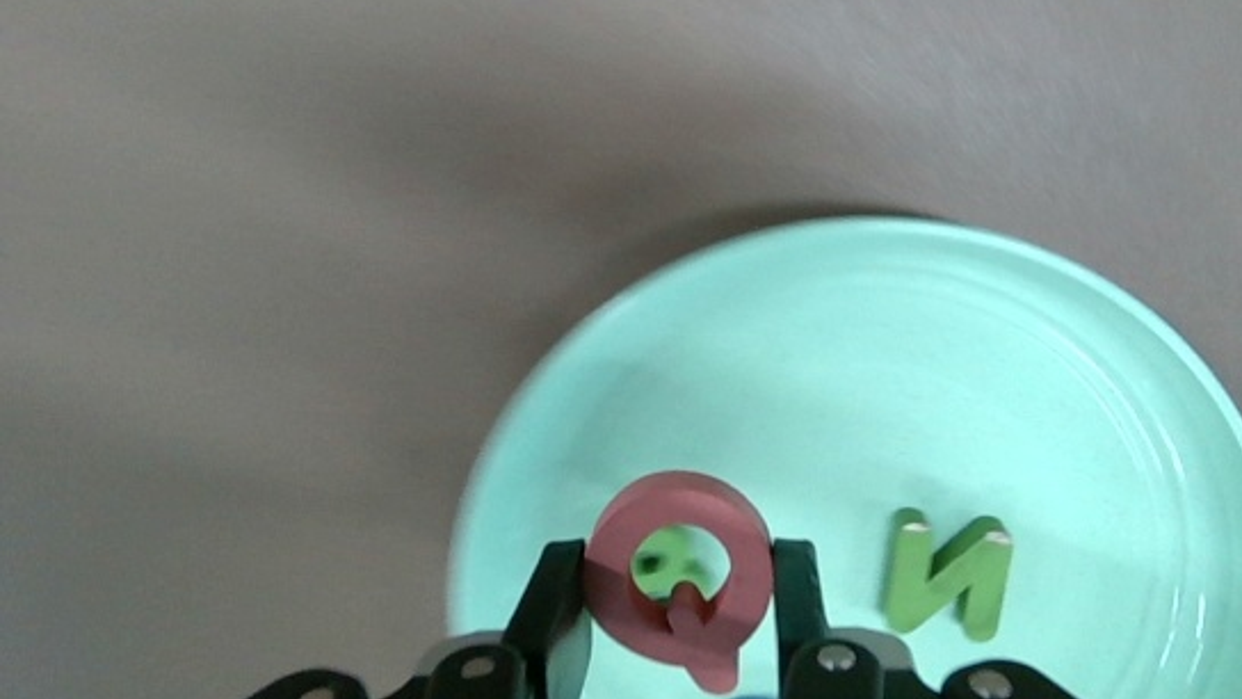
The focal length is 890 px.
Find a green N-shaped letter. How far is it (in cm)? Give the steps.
Position in the image: (966, 572)
Endpoints: (890, 568), (1005, 581)
Size in the image = sqrt((1005 - 890)**2 + (581 - 568)**2) = 116 px
Actual size ~ 3.0 cm
Depth = focal length * actual size / size in the image = 890 * 3.0 / 116 = 23.0 cm
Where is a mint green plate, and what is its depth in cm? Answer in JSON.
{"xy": [850, 366], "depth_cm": 21.8}
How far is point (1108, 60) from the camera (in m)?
0.204
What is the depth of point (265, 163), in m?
0.211
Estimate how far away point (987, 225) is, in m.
0.213
